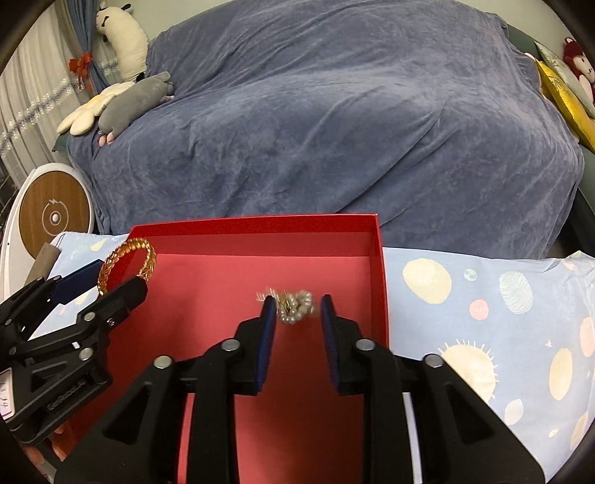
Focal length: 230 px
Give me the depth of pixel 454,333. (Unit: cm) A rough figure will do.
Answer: Around 14 cm.
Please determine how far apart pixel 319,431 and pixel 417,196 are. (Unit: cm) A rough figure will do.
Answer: Around 57 cm.
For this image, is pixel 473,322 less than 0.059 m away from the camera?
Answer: No.
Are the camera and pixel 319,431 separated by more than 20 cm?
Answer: No.
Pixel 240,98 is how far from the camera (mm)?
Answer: Around 573 mm.
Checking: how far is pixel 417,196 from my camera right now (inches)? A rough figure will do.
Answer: Around 21 in.
